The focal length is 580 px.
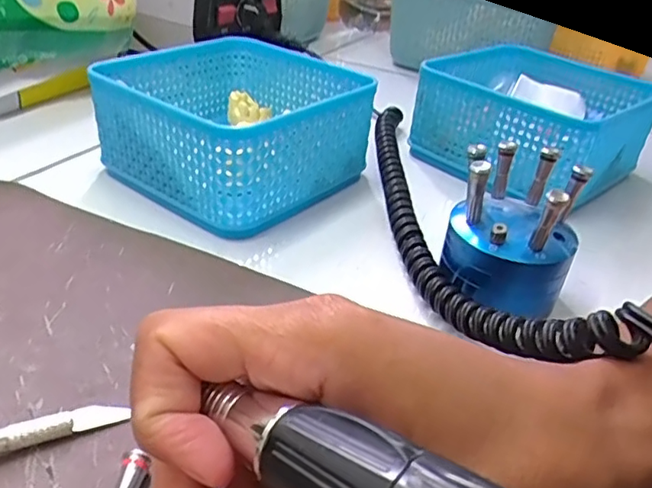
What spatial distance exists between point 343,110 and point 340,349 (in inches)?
8.84

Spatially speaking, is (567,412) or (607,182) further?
(607,182)

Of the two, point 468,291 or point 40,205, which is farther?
point 40,205

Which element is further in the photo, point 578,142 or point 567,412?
point 578,142

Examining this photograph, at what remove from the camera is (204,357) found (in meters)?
0.137

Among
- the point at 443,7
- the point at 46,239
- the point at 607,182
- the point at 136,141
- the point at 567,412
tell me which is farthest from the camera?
the point at 443,7

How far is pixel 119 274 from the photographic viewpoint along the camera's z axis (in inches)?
10.73

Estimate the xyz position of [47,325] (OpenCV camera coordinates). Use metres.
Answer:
(-0.115, 0.034, 0.239)

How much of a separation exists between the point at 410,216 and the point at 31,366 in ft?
0.635

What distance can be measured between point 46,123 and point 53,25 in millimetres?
81

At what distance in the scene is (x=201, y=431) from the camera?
13.4cm

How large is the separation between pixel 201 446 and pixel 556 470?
3.24 inches

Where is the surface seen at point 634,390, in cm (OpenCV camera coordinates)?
(8.7, 4.2, 16.4)

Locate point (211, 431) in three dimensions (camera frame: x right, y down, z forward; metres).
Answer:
(-0.027, 0.044, 0.135)

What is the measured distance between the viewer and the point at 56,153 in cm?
47.1

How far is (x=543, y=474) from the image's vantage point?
13.4 centimetres

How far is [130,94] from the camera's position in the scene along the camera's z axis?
1.019ft

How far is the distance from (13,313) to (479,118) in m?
0.282

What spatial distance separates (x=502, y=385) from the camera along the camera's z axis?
0.144 m

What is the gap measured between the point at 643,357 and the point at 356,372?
9.4 centimetres

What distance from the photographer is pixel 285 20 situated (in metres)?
0.635

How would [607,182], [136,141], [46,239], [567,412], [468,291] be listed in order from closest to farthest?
[567,412] < [468,291] < [46,239] < [136,141] < [607,182]

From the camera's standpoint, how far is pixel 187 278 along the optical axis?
0.896 ft
